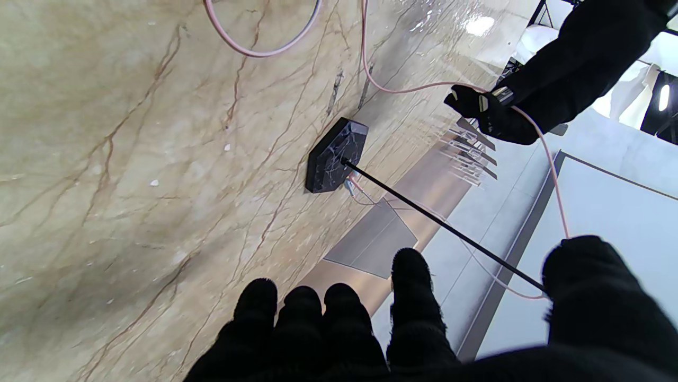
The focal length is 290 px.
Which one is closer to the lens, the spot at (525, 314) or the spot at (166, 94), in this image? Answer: the spot at (166, 94)
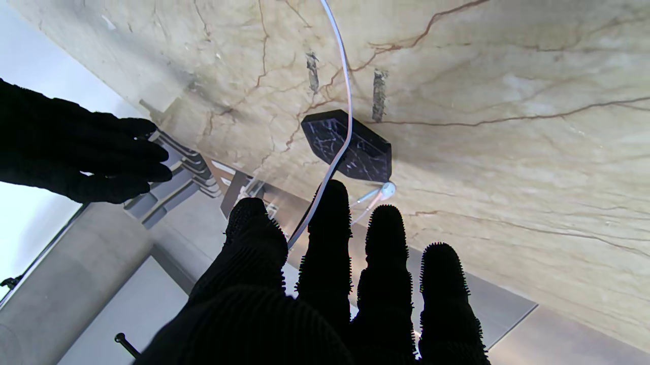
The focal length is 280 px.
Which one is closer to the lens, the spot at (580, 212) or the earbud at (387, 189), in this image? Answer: the spot at (580, 212)
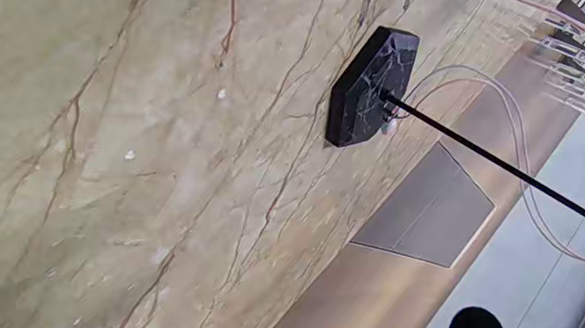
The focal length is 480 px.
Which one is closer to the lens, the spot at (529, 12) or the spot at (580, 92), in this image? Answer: the spot at (529, 12)
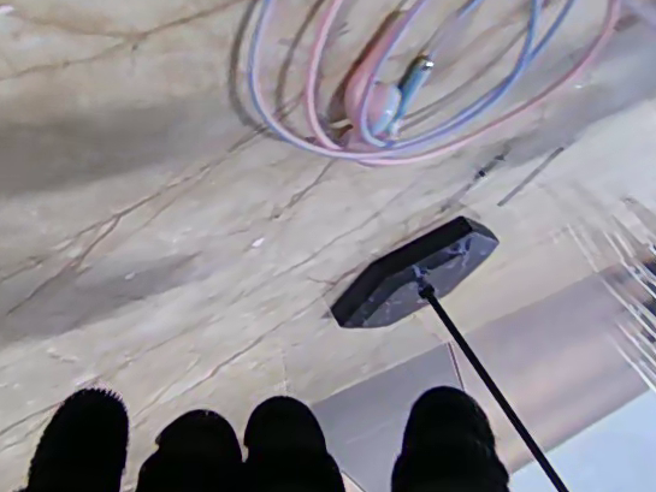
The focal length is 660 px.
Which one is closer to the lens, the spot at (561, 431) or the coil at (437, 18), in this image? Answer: the coil at (437, 18)
